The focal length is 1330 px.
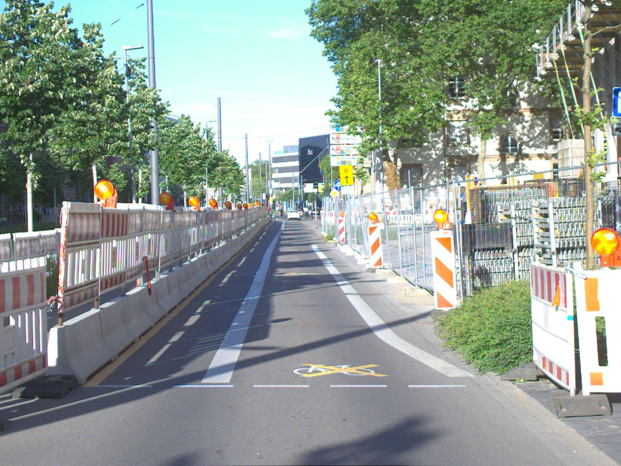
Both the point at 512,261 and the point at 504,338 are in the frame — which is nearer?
the point at 504,338

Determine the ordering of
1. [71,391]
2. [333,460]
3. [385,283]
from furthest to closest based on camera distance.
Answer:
[385,283] > [71,391] > [333,460]

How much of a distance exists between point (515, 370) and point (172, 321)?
24.2 feet

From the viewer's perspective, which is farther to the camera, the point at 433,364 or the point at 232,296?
the point at 232,296

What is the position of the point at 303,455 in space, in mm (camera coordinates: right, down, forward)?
(-43, 1410, 8481)

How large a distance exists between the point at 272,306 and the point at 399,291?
16.7 ft

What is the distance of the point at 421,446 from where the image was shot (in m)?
8.98

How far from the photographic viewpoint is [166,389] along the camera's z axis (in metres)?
11.6

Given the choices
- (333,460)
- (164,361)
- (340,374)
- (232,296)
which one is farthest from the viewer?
(232,296)

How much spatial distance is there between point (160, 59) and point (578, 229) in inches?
1118

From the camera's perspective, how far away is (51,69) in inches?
1026

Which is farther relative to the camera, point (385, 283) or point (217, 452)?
point (385, 283)

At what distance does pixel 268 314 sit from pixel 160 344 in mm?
4869

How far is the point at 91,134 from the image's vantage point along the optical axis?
35.5m

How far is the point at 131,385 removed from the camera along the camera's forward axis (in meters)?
11.9

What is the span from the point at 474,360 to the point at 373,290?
13178mm

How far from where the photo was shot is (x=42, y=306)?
1093 centimetres

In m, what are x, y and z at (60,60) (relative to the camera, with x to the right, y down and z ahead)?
(-4.77, -3.27, 25.44)

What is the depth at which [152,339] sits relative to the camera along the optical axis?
16.1 meters

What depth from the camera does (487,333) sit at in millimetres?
13862

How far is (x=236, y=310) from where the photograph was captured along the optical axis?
21.1 metres

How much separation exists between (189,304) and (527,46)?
6114 cm

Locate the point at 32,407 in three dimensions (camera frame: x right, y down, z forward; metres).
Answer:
(-2.19, 1.37, 10.53)
